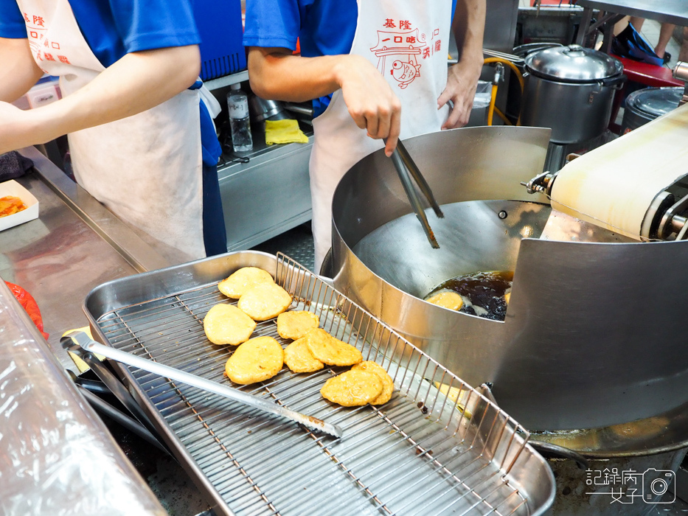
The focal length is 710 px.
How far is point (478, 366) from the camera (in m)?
0.998
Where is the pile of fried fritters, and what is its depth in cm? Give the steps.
Pixel: (297, 352)
Endpoints: (219, 304), (388, 399)
Span in pixels = √((388 − 219)² + (399 − 304)²) = 194 px
Actual span ≈ 28.8 cm
Depth = focal length × actual span ÷ span in pixels = 710 × 28.8 ÷ 194 = 105.4 cm
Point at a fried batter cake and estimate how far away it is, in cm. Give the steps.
Pixel: (352, 388)
Endpoints: (320, 392), (382, 385)
Span in pixels = √((382 − 320)² + (392 − 385)²) = 62 px
Actual span ≈ 8.7 cm
Depth = focal length × actual span ÷ span in pixels = 710 × 8.7 ÷ 62 = 99.6 cm
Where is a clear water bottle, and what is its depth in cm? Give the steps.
Pixel: (240, 119)
Endpoints: (235, 84), (243, 152)
Span in pixels = √((243 − 235)² + (152 − 84)²) = 68 px
Actual span ≈ 19.9 cm
Depth = focal length × actual span ÷ span in pixels = 710 × 19.9 ÷ 68 = 207.8 cm
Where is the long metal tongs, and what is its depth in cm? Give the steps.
Pixel: (203, 384)
Endpoints: (65, 335), (340, 433)
Span in pixels = √((340 − 65)² + (433 − 335)²) = 292 px
Actual span ≈ 39.0 cm
Depth = focal length × actual span ÷ span in pixels = 710 × 39.0 ÷ 292 = 94.8 cm
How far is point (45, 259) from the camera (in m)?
1.328
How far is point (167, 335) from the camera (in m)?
1.088
